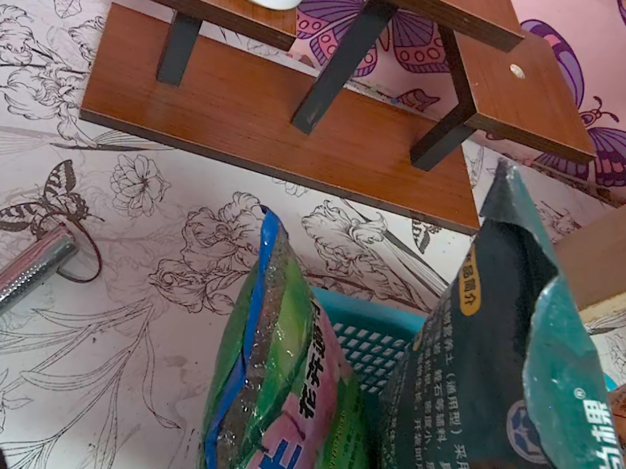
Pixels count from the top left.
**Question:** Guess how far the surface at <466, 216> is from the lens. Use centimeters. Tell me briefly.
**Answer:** Its depth is about 61.1 centimetres.

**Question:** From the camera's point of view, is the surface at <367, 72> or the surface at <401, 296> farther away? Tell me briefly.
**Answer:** The surface at <367, 72> sits farther back.

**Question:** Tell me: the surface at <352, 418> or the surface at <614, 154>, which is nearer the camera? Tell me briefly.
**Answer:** Should be the surface at <352, 418>.

